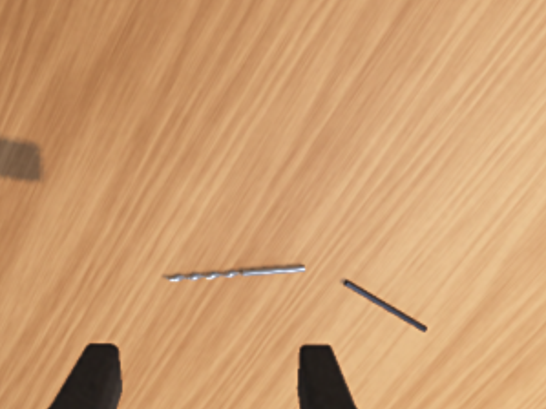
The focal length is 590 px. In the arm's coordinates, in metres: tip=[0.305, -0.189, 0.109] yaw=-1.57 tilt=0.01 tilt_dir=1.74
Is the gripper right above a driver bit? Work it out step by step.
Driver bit: pixel (384, 305)
Going straight down, the gripper lands at: (228, 201)
Offset right in the image ~ 0.068 m
Offset up in the image ~ -0.046 m
Image right, in the arm's axes = (cos(yaw), sin(yaw)) = (cos(-1.57), sin(-1.57)) = (0.001, -1.000)
Image up, in the arm's axes = (-sin(yaw), cos(yaw)) = (1.000, 0.001)
Move = offset right * image right + offset up * image up = 0.068 * (0.001, -1.000) + (-0.046) * (1.000, 0.001) = (-0.046, -0.068) m
Target = tip + move = (0.305, -0.189) + (-0.046, -0.068) = (0.259, -0.257) m
Length of the move = sqrt((-0.046)**2 + (-0.068)**2) = 0.082 m
Lined up (within 0.02 m)? 0.082 >= 0.02, so no
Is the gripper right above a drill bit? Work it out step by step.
Drill bit: pixel (241, 272)
Going straight down, the gripper lands at: (228, 201)
Offset right in the image ~ 0.005 m
Offset up in the image ~ -0.031 m
Image right, in the arm's axes = (cos(yaw), sin(yaw)) = (cos(-1.57), sin(-1.57)) = (0.001, -1.000)
Image up, in the arm's axes = (-sin(yaw), cos(yaw)) = (1.000, 0.001)
Move = offset right * image right + offset up * image up = 0.005 * (0.001, -1.000) + (-0.031) * (1.000, 0.001) = (-0.031, -0.005) m
Target = tip + move = (0.305, -0.189) + (-0.031, -0.005) = (0.274, -0.194) m
Length of the move = sqrt((-0.031)**2 + (-0.005)**2) = 0.031 m
Lined up (within 0.02 m)? 0.031 >= 0.02, so no
